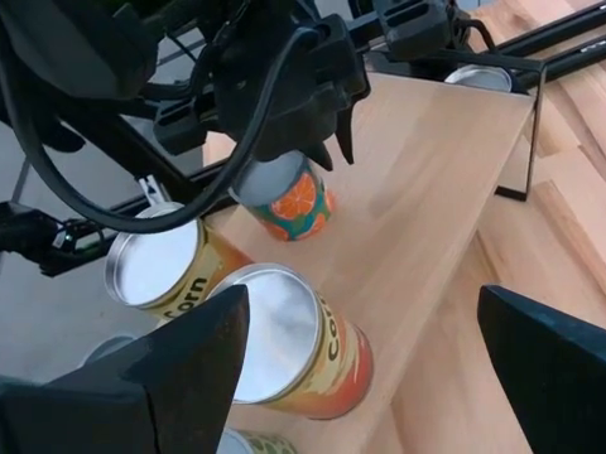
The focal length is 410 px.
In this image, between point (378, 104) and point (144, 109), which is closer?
point (378, 104)

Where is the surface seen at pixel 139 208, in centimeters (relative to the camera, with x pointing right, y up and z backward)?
(-23.6, 2.6, -61.0)

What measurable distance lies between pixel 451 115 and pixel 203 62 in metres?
0.207

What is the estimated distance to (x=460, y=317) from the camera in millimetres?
391

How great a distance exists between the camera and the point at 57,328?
1.782 m

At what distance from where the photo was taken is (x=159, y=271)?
0.244 m

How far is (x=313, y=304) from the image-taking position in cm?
18.7

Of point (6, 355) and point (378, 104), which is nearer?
point (378, 104)

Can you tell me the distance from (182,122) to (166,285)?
0.093 m

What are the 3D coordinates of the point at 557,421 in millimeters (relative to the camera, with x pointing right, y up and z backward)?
(48, -37, -73)

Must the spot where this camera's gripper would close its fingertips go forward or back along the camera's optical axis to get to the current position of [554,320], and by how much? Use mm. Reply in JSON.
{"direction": "back", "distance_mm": 29}

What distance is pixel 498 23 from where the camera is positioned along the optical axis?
0.559m

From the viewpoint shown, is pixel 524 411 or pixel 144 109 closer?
pixel 524 411

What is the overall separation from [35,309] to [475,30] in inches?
81.14

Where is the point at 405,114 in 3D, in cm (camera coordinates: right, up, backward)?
(8.9, 9.8, -35.0)

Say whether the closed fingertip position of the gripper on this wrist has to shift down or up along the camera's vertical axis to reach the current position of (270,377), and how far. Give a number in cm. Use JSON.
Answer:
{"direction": "down", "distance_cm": 4.7}

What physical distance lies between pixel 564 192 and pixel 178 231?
38.5 centimetres

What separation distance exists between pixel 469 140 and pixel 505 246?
0.497 ft

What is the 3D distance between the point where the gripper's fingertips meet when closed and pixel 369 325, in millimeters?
174

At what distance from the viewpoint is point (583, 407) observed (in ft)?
0.218

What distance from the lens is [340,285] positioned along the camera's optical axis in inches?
11.61

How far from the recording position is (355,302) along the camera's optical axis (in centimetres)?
28.5

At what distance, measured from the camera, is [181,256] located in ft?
0.788

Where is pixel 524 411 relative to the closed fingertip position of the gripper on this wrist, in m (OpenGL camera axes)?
(0.030, -0.021, 0.024)

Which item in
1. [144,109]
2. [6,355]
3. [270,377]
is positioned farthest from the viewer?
[6,355]

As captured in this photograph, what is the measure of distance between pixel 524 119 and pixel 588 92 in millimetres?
238

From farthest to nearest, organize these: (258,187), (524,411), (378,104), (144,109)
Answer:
(144,109) > (378,104) > (258,187) > (524,411)
